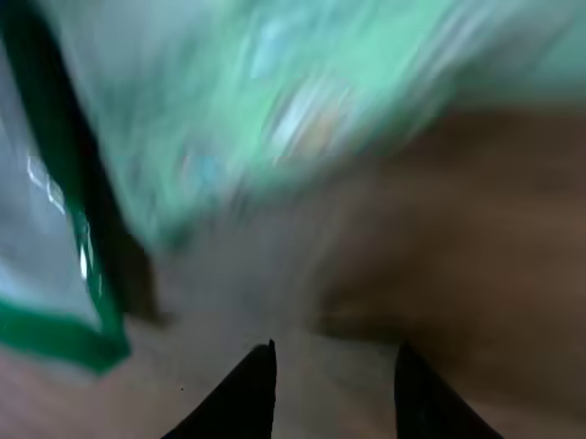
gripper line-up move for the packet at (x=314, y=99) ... Left 0.004 m and up 0.060 m
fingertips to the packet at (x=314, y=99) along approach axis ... 0.011 m
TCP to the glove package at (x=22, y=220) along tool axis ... 0.032 m
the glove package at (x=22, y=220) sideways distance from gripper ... Left 0.092 m
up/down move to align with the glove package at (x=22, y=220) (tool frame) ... Up 0.023 m
